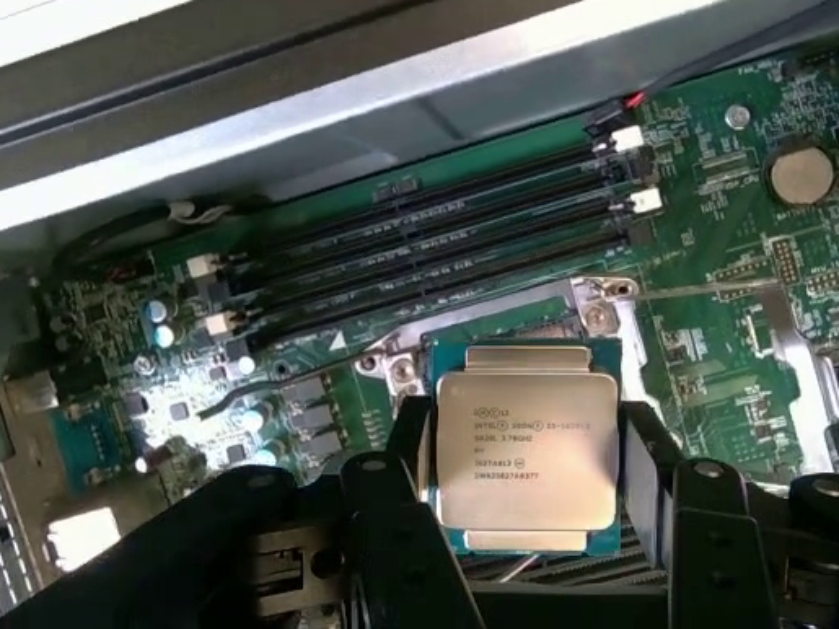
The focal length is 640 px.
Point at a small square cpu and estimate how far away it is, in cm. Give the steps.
Pixel: (527, 445)
Edge pixels: (524, 343), (524, 549)
Apparent size = 549 - 343 = 206 px
Physical size ≈ 4.3 cm
Depth = focal length * physical size / apparent size = 640 * 4.3 / 206 = 13.4 cm
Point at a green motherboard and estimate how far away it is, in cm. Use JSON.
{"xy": [272, 294], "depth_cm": 22.9}
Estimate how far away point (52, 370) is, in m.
0.217
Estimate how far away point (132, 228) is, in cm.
19.2
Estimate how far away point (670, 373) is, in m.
0.223
